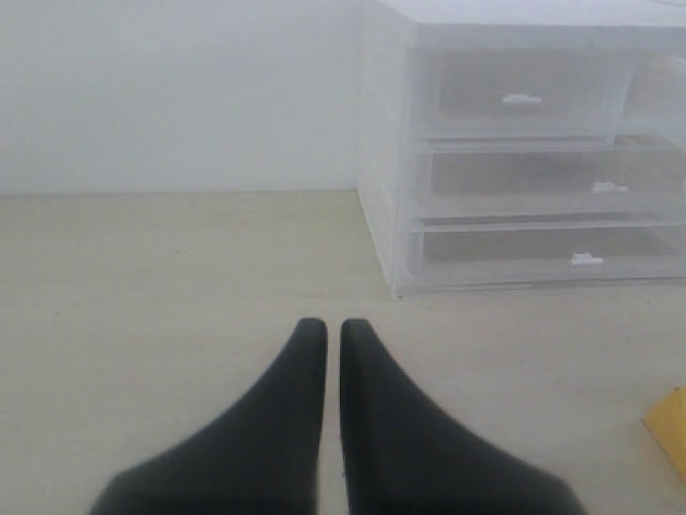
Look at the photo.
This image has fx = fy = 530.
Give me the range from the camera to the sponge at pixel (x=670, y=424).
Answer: Measured from the camera, the sponge at pixel (x=670, y=424) is 0.33 meters away.
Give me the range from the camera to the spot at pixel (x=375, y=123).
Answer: Measured from the camera, the spot at pixel (x=375, y=123) is 0.53 meters away.
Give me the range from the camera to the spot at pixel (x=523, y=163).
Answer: Measured from the camera, the spot at pixel (x=523, y=163) is 0.45 meters away.
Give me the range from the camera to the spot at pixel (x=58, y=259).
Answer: Measured from the camera, the spot at pixel (x=58, y=259) is 0.53 meters away.
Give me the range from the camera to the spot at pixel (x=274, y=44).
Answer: Measured from the camera, the spot at pixel (x=274, y=44) is 0.59 meters away.
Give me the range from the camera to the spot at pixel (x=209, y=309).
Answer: Measured from the camera, the spot at pixel (x=209, y=309) is 0.46 meters away.
